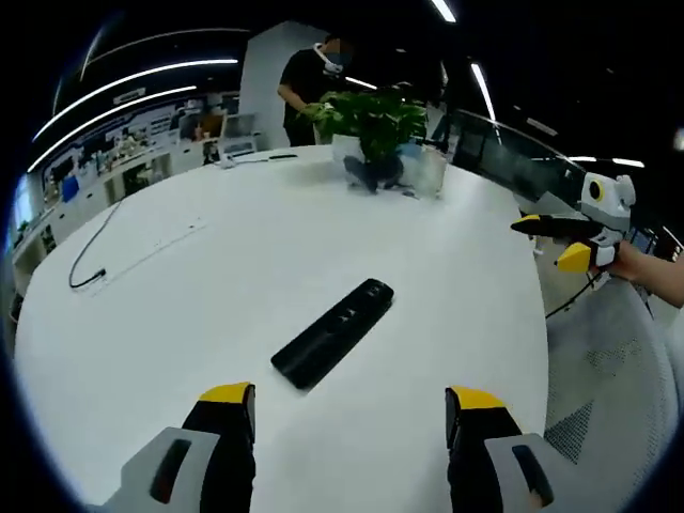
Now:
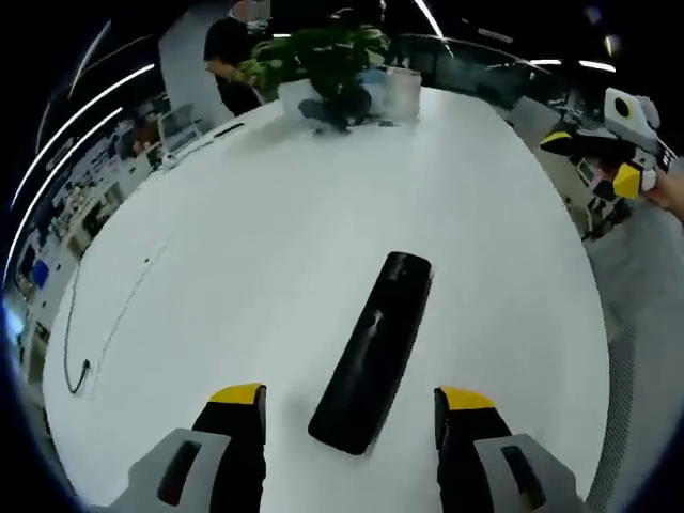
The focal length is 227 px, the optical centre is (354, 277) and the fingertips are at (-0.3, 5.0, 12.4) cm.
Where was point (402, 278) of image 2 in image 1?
[375, 295]
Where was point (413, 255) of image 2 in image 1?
[384, 283]
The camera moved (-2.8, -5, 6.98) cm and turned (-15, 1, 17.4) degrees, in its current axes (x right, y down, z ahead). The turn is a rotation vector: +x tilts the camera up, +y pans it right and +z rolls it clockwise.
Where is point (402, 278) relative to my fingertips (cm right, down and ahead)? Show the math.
Match in image 1: (375, 295)
Lens distortion: small
Without the rotation = (375, 295) rotated by (15, -1, -17.4) degrees = (367, 229)
Shift in y = 229 - 278 = -49 px
Pixels from centre = 229 - 277 = -48 px
Depth = (focal length * move down - pixels from centre * move ahead) / shift = (227 * (-5) - (-48) * 6.98) / (-49) = (-1135 - (-335.04)) / (-49) = -799.96 / (-49) = 16.3 cm
Right of the camera = (x - centre x) * depth / focal length = (402 - 354) * 16.3 / 227 = 3.4 cm
Down from the camera = (y - centre y) * depth / focal length = (278 - 277) * 16.3 / 227 = 0.1 cm
From the fingertips = (right, down, depth) - fingertips = (3.4, 0.1, 16.3) - (-0.3, 5.0, 12.4) = (3.7, -4.9, 3.9) cm
Between the fingers? no
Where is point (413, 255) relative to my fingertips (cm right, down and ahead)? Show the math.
Match in image 1: (384, 283)
Lens distortion: small
Without the rotation = (384, 283) rotated by (15, -1, -17.4) degrees = (372, 214)
Shift in x = 372 - 413 = -41 px
Pixels from centre = 372 - 354 = 18 px
Depth = (focal length * move right - pixels from centre * move ahead) / shift = (227 * (-2.8) - 18 * 6.98) / (-41) = (-635.6 - 125.64) / (-41) = -761.24 / (-41) = 18.6 cm
Right of the camera = (x - centre x) * depth / focal length = (413 - 354) * 18.6 / 227 = 4.8 cm
Down from the camera = (y - centre y) * depth / focal length = (255 - 277) * 18.6 / 227 = -1.8 cm
From the fingertips = (right, down, depth) - fingertips = (4.8, -1.8, 18.6) - (-0.3, 5.0, 12.4) = (5.1, -6.8, 6.2) cm
Between the fingers? no
